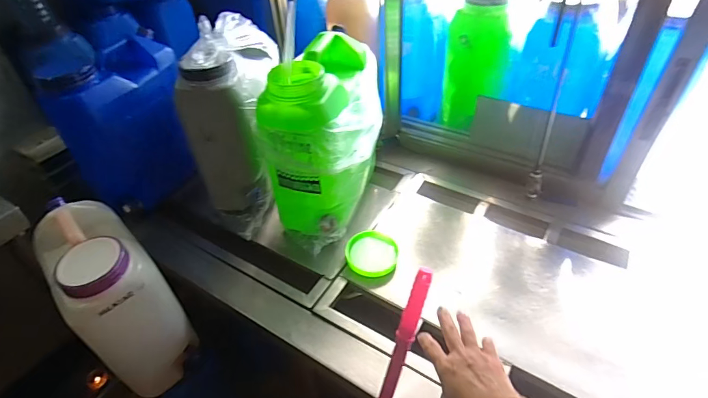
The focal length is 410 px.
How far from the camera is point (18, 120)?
123.5 cm

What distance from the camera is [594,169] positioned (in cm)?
105.7

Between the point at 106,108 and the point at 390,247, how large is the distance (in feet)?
2.503

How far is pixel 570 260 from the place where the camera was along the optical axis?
0.966 metres

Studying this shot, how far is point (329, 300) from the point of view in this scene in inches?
35.50

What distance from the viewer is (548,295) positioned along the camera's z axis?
91.2 cm

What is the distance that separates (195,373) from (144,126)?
84.2 centimetres

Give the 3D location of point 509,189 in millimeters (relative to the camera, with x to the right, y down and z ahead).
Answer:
(433, -27, 1181)

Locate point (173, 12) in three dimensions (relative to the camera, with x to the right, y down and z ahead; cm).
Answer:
(-62.7, -64.4, 137.5)

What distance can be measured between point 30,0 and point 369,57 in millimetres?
956

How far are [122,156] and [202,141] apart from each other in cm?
27.6

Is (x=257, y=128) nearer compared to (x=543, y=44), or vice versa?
(x=257, y=128)

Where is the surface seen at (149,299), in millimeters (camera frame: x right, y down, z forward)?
(-409, 200, 802)

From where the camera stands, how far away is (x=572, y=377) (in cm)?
79.1

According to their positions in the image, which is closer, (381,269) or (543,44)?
(381,269)

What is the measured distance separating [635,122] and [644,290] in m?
0.374

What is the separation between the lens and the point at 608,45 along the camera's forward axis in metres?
1.151

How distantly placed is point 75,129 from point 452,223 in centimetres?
96.6

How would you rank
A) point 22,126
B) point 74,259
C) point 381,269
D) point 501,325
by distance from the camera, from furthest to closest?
point 22,126 > point 381,269 > point 501,325 > point 74,259

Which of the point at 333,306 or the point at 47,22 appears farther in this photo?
the point at 47,22

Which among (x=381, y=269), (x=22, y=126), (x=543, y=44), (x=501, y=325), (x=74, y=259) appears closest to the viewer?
(x=74, y=259)

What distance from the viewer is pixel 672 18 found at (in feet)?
2.691

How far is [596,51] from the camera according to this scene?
1.033 meters
